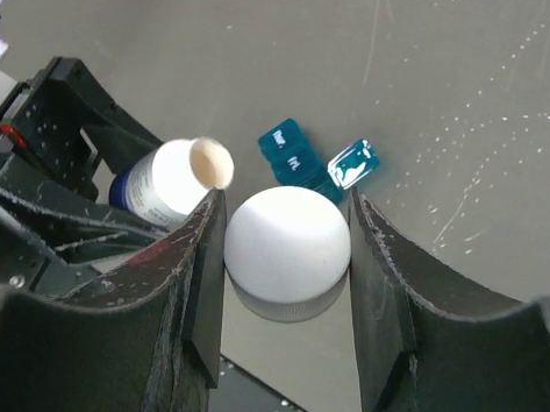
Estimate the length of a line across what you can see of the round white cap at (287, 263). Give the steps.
True size ≈ 4.0 cm
Edges: (287, 186), (287, 321)
Apparent size = 321 − 186 = 135 px
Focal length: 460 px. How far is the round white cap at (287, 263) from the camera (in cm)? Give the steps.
Distance = focal length × true size / apparent size = 460 × 4.0 / 135 = 13.6 cm
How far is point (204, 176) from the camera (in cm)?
27.6
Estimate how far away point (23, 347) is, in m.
0.035
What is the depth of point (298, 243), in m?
0.133
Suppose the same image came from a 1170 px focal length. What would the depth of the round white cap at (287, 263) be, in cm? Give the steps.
Distance = focal length × true size / apparent size = 1170 × 4.0 / 135 = 34.7 cm
